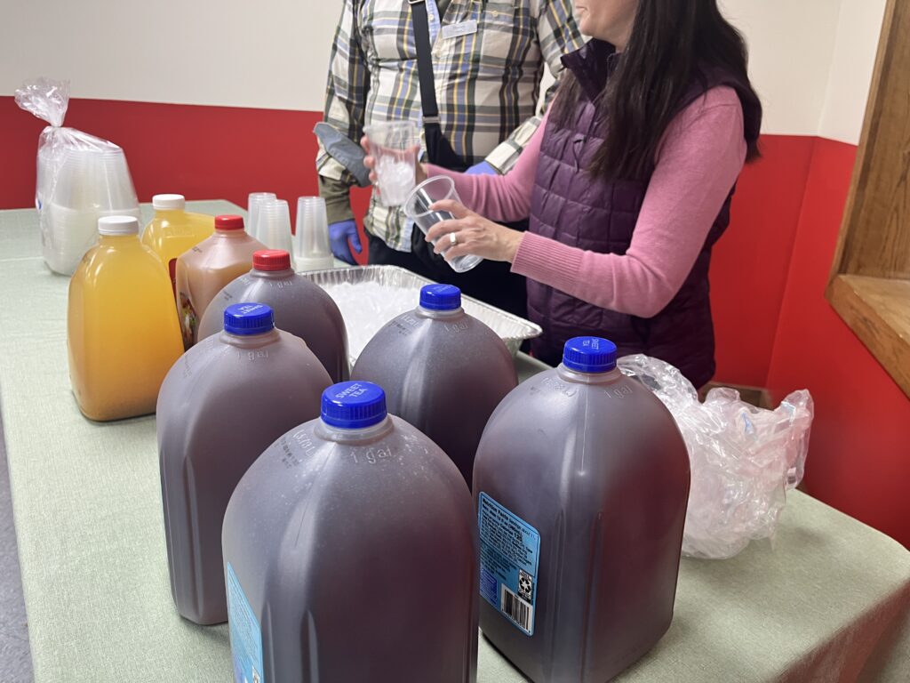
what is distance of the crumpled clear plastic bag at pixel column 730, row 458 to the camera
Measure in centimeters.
Close to 98.7 centimeters.
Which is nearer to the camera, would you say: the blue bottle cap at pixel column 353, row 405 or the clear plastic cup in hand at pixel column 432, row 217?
Pretty sure it's the blue bottle cap.
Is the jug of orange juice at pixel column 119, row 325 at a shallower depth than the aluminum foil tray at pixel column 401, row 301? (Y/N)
Y.
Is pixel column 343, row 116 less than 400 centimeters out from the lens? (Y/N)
Y.
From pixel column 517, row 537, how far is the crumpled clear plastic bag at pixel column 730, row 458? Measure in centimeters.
approx 28.9 centimeters
